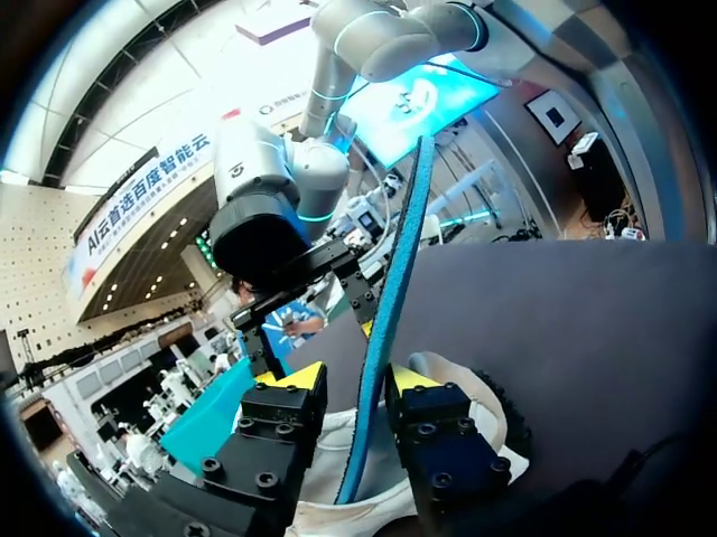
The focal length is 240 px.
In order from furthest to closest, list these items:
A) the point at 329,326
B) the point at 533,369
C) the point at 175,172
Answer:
the point at 175,172, the point at 329,326, the point at 533,369

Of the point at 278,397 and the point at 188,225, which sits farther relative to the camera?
the point at 188,225

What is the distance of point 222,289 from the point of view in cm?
710.0

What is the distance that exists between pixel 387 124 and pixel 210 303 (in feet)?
25.61

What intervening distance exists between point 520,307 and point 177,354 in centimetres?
773.5

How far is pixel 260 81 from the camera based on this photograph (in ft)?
15.22

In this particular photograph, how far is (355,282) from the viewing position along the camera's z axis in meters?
0.20

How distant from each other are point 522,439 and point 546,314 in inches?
6.32

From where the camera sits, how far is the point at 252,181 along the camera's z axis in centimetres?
21.4

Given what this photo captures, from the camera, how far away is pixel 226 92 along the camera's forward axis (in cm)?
437.8

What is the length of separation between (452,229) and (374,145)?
312.5 centimetres

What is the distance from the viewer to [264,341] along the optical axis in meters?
0.20

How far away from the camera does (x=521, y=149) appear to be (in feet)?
3.85

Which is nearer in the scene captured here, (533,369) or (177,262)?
(533,369)

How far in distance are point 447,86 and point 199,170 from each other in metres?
7.39

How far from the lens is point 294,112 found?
6185mm

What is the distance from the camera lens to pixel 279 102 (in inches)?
224.04

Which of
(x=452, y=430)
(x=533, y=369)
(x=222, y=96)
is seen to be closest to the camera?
(x=452, y=430)

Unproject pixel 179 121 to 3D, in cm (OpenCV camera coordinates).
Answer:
(-499.1, -433.3, 421.3)

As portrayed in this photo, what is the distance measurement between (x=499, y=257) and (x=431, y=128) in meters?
1.19

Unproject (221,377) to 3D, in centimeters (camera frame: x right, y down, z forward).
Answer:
(-47.1, 36.1, 67.3)

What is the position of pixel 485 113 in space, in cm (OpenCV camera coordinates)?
(87.9, -109.3, 115.4)
